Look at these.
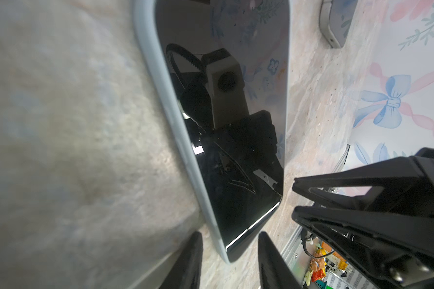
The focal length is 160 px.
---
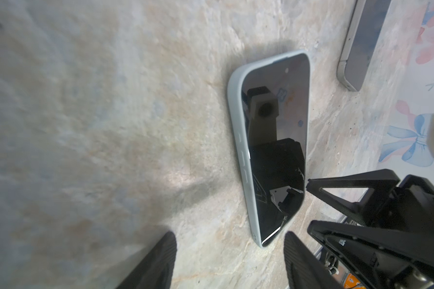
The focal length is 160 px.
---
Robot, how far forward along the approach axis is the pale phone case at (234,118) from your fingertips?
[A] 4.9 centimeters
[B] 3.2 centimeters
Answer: B
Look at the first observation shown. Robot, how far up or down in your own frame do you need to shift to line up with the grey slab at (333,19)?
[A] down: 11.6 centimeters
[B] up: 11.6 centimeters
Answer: B
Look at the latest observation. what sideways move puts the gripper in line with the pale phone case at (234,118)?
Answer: right: 0.4 centimeters
